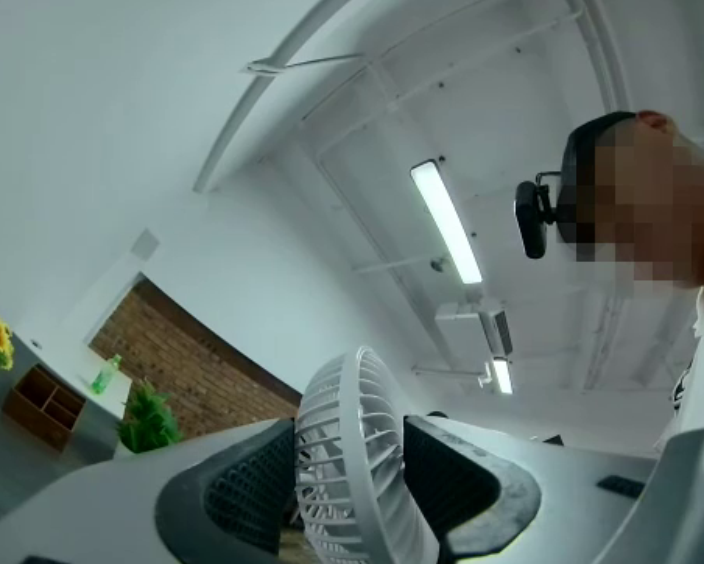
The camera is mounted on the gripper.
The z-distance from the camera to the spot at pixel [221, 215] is 1.98 m.
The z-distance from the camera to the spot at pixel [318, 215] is 2.77 m.
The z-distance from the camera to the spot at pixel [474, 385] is 3.99 m.
